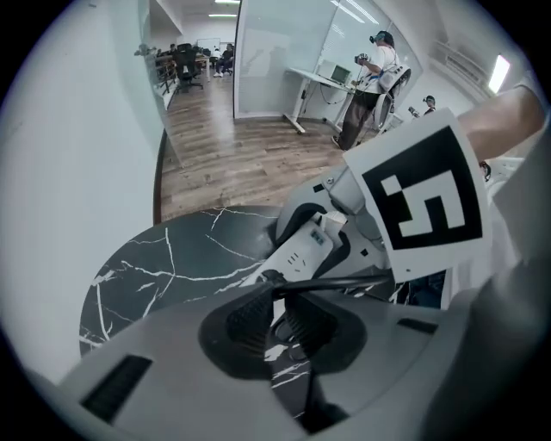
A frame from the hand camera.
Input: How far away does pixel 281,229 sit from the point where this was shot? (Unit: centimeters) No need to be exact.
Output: 17 cm
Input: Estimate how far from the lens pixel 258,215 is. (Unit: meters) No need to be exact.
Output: 0.20 m
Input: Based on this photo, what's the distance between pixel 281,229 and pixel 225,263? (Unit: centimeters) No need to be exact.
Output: 9 cm
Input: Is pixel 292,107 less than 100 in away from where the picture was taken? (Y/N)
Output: Y
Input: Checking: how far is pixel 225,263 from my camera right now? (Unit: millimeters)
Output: 164 mm
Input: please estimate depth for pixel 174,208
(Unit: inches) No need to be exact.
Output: 35 in
